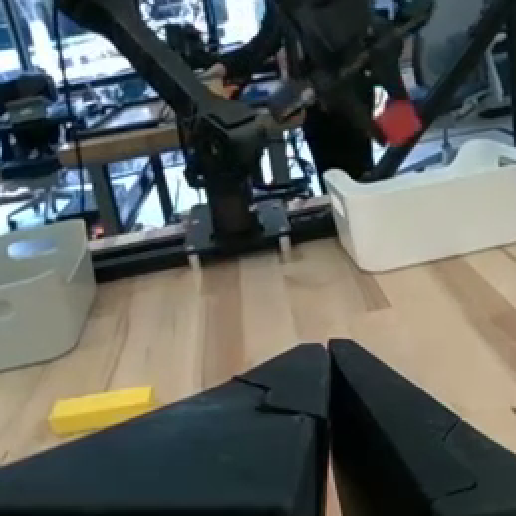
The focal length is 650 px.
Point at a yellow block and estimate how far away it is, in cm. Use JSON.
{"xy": [84, 413], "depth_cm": 46.2}
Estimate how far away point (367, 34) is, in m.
0.604
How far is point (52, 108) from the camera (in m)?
3.543
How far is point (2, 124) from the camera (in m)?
3.499
